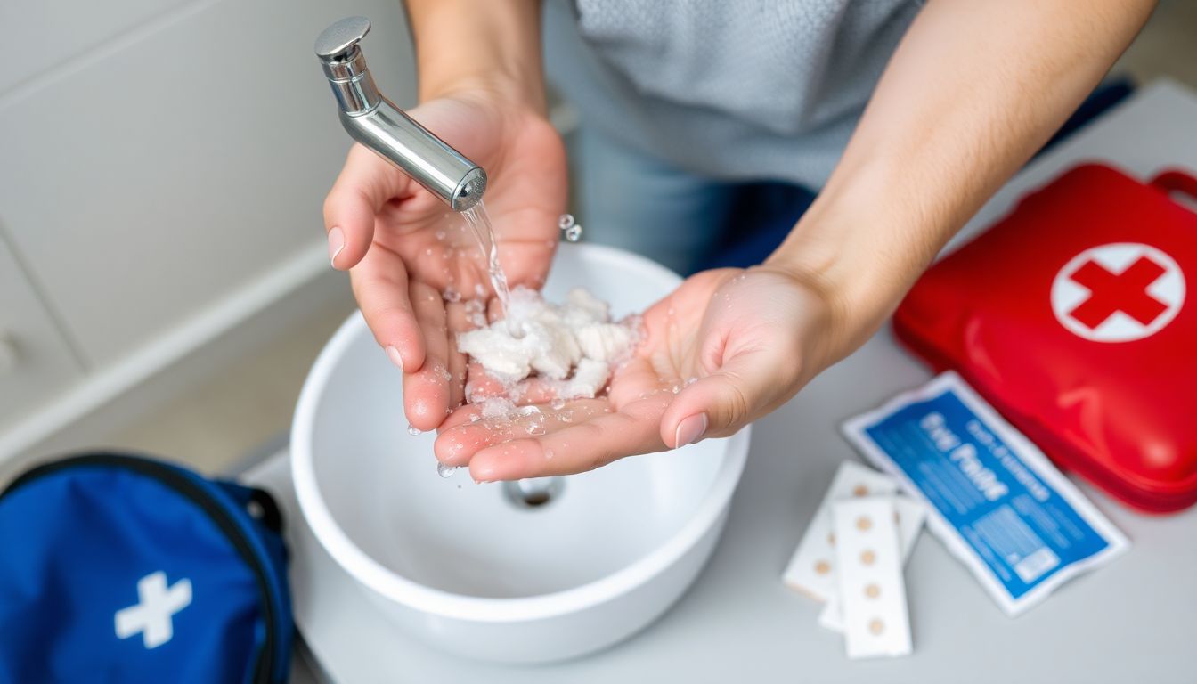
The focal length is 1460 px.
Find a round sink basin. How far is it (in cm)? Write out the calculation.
Position in the image: (503, 528)
Endpoints: (295, 471), (715, 542)
Apparent size = √((715 - 295)² + (542 - 471)²) = 426 px
Real size ≈ 20.6 cm
Depth = focal length · real size / apparent size = 1460 · 20.6 / 426 = 70.6 cm
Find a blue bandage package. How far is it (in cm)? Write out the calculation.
Position in the image: (988, 492)
Endpoints: (884, 405), (1083, 570)
Apparent size = √((1083 - 884)² + (570 - 405)²) = 259 px
Real size ≈ 12.8 cm
Depth = focal length · real size / apparent size = 1460 · 12.8 / 259 = 72.2 cm
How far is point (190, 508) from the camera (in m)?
0.707
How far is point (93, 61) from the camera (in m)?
0.884
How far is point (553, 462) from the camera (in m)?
0.582
